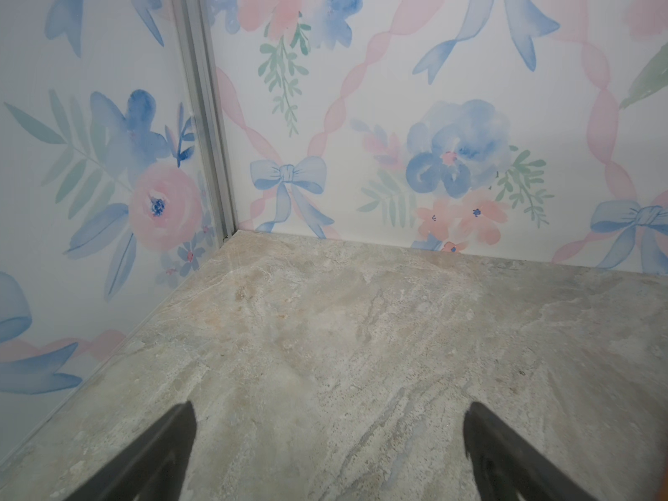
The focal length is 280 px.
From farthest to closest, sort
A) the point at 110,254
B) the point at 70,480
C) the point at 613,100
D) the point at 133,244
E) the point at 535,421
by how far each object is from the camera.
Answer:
the point at 613,100 > the point at 133,244 > the point at 110,254 > the point at 535,421 > the point at 70,480

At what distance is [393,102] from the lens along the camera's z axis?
16.93 inches

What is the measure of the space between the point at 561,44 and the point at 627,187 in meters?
0.220

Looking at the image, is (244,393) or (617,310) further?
(617,310)

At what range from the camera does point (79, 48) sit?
0.279 meters

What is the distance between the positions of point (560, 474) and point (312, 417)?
207 millimetres

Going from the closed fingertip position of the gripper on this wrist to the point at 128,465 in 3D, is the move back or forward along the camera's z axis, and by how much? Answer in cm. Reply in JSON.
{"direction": "back", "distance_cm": 2.8}

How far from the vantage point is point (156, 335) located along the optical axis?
0.305 metres

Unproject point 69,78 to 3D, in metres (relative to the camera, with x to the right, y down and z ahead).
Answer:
(-0.257, -0.156, 0.271)

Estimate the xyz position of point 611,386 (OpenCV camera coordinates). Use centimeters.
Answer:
(26.7, 12.3, 27.3)

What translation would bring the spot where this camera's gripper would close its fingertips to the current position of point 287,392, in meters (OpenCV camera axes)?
(-0.040, 0.069, 0.163)

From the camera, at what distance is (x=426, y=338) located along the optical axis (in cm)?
31.6

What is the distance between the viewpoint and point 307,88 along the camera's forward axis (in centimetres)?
44.0

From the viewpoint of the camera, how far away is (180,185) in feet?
1.434

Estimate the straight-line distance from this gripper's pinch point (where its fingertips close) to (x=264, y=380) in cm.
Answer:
19.5

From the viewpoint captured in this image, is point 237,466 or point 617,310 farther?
point 617,310

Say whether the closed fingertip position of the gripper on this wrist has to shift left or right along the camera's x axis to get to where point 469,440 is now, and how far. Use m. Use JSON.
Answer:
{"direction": "right", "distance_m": 0.047}

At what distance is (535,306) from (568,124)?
247mm

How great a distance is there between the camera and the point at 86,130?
0.954 ft

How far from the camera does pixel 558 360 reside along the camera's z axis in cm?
29.6

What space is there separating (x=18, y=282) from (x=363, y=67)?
1.505ft

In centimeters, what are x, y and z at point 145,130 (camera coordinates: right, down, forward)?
(-24.7, -14.6, 36.5)

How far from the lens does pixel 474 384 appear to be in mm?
269

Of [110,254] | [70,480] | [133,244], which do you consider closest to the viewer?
[70,480]

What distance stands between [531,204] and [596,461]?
0.346m

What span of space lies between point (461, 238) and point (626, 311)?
222mm

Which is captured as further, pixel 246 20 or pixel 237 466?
pixel 246 20
